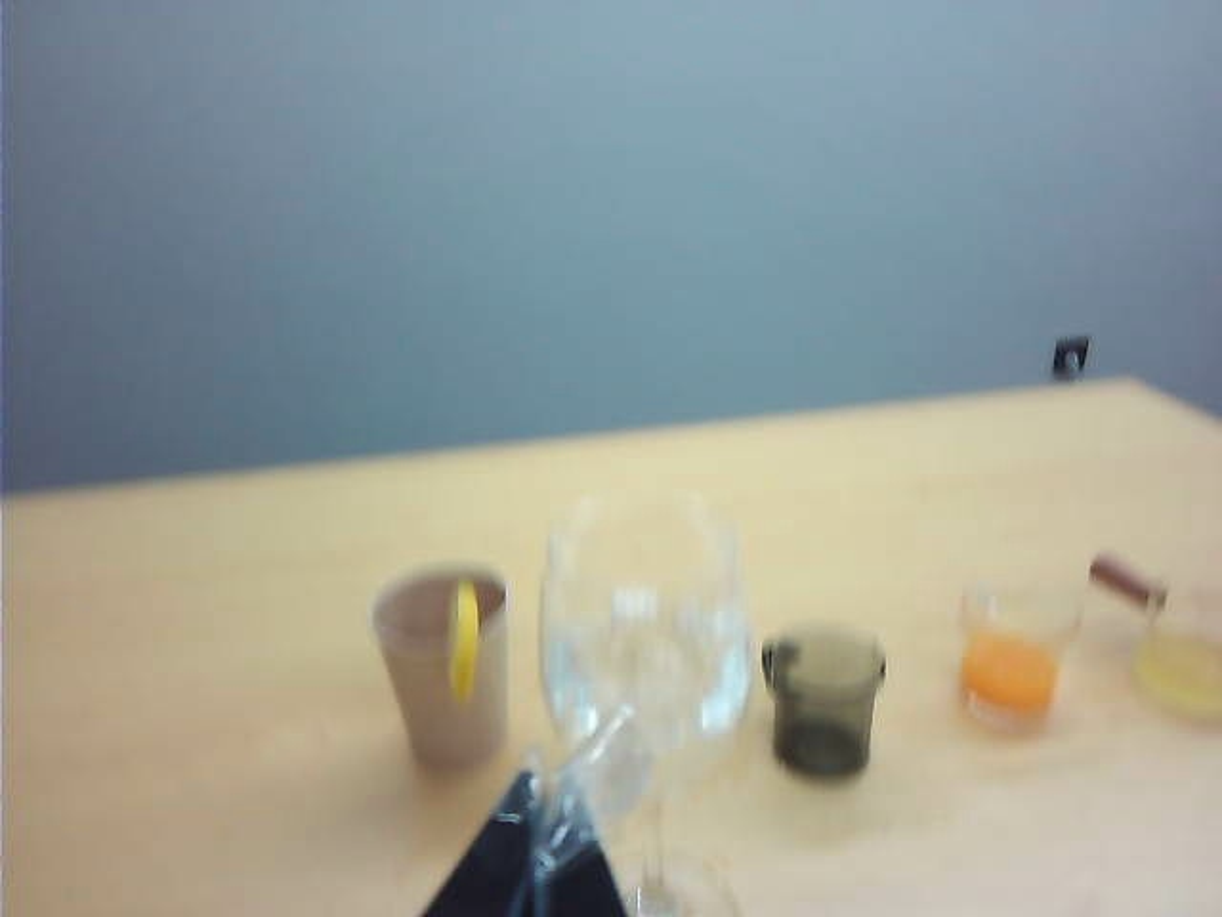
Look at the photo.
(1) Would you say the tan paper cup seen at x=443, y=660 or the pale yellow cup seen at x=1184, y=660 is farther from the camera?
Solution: pale yellow cup
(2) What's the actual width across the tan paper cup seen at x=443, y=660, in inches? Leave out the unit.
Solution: 2.4
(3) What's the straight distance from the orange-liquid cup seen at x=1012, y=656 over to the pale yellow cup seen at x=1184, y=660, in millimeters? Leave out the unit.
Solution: 114
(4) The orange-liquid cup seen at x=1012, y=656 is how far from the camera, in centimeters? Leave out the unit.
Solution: 47.5
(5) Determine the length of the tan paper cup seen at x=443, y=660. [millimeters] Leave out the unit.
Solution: 107
